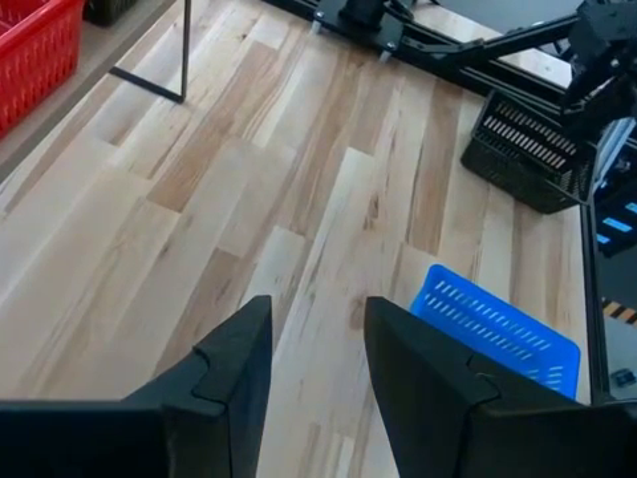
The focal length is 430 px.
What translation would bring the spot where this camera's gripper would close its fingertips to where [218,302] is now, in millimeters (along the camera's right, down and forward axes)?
(-94, 38, 279)

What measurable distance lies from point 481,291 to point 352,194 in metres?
0.176

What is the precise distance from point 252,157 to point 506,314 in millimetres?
302

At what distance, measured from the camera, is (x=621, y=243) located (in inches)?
32.21

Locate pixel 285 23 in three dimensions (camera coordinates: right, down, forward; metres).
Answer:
(-0.047, -0.309, 0.613)

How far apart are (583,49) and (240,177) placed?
0.440 m

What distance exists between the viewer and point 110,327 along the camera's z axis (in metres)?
0.350

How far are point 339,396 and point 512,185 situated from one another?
35.1 centimetres

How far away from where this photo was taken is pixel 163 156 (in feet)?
1.462

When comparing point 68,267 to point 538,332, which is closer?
point 68,267

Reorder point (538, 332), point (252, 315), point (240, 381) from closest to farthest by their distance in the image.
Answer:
1. point (240, 381)
2. point (252, 315)
3. point (538, 332)

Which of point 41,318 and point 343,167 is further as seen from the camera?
point 343,167

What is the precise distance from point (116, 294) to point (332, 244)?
0.216 meters

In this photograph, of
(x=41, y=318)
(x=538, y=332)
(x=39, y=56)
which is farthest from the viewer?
(x=538, y=332)

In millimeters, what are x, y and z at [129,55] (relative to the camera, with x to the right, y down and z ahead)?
(-226, -220, 497)

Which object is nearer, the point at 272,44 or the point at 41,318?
the point at 41,318

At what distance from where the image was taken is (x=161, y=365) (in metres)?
0.349

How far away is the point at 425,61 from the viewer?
2.104 ft

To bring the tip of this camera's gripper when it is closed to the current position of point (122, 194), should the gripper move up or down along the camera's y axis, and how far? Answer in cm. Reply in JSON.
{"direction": "up", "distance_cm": 6.4}

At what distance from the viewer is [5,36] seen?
0.649ft

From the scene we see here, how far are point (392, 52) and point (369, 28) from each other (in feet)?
0.155

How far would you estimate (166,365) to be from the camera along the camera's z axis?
1.149 ft

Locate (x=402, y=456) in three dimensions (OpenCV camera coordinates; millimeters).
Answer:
(16, 42, 83)

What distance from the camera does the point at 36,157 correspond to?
1.311ft

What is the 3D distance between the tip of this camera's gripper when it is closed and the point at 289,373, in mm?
288

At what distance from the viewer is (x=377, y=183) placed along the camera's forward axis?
20.29 inches

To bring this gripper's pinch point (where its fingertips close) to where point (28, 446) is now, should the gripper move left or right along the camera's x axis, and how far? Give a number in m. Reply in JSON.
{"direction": "left", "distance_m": 0.025}
